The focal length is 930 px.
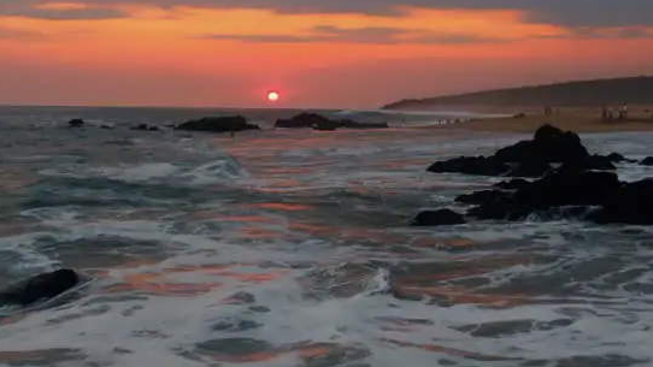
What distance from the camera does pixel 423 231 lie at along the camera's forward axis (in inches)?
542

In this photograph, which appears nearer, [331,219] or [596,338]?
[596,338]

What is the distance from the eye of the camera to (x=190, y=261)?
11.4 m

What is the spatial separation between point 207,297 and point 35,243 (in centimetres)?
472

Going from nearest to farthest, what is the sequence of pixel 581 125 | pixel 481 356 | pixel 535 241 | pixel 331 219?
pixel 481 356
pixel 535 241
pixel 331 219
pixel 581 125

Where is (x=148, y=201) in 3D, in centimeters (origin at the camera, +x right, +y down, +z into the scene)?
(-348, 33, 1881)

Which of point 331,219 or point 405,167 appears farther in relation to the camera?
point 405,167

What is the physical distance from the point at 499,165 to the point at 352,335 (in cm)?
1755

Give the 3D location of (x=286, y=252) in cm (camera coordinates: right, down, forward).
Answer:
(-49, 86, 1200)

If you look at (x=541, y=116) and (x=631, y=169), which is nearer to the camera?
(x=631, y=169)

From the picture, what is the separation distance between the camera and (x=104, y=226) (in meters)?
14.8

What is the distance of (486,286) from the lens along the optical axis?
9.50m

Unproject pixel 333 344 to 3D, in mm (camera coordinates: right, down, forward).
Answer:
(65, 1243, 7319)

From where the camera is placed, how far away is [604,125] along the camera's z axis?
57.3 metres

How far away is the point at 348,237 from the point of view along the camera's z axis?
43.8ft

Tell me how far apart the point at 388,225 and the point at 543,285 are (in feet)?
17.5

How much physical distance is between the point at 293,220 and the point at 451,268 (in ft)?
17.3

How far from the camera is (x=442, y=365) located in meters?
6.65

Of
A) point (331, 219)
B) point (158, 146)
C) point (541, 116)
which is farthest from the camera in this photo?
point (541, 116)

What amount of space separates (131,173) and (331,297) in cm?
1834

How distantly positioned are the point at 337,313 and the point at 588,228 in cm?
658

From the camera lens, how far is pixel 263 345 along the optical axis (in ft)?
24.1

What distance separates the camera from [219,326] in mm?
7979
